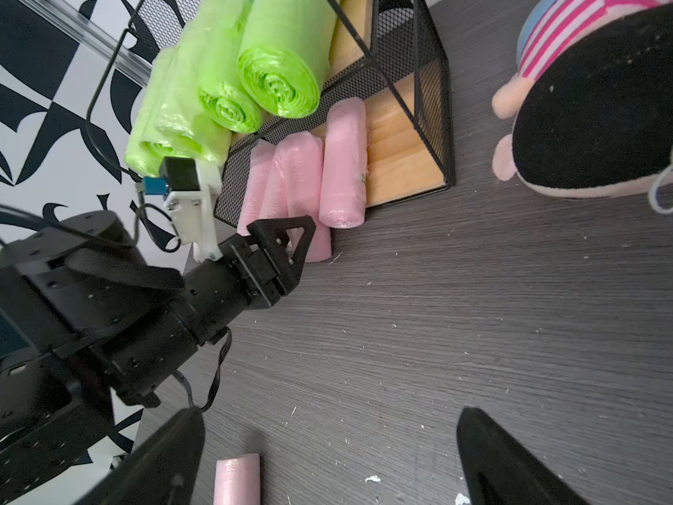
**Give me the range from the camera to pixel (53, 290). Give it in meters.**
0.161 m

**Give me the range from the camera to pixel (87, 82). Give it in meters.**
0.579 m

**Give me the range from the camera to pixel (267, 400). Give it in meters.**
0.365 m

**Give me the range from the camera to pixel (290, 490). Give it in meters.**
0.304 m

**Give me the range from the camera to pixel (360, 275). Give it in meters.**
0.332 m

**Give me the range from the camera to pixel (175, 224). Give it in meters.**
0.241 m

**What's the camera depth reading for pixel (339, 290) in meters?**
0.345 m

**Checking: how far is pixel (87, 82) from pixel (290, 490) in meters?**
0.763 m

